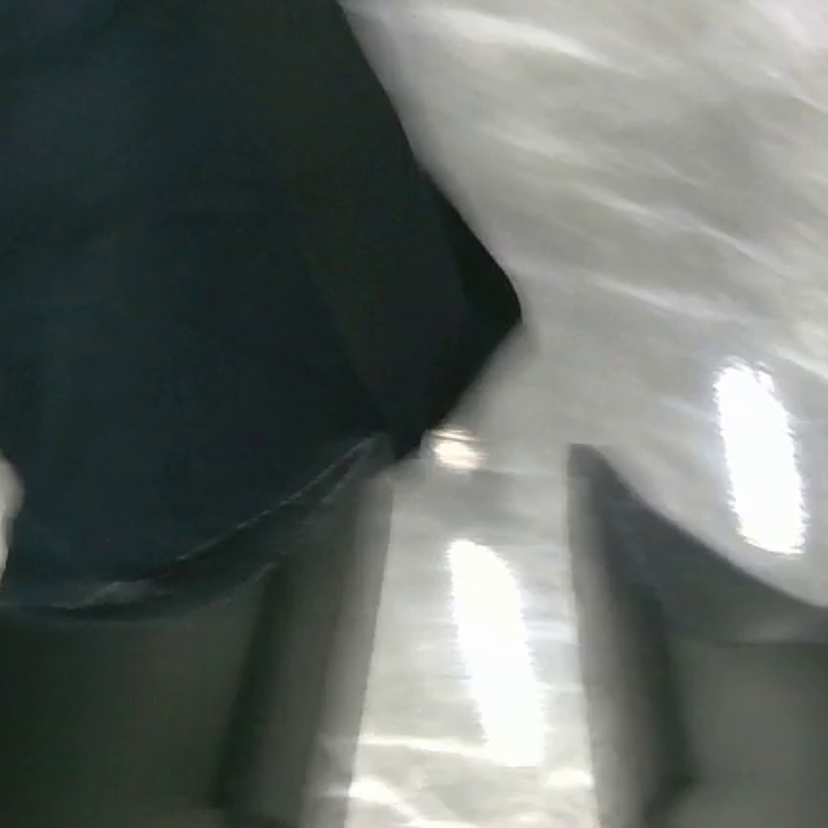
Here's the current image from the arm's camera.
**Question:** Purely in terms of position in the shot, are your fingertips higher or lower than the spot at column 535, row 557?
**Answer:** Higher.

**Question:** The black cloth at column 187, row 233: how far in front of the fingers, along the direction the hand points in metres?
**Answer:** Roughly 0.127 m.

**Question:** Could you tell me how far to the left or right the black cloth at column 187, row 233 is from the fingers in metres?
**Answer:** Left 0.112 m.

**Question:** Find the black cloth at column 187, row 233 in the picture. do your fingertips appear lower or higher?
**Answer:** Lower.

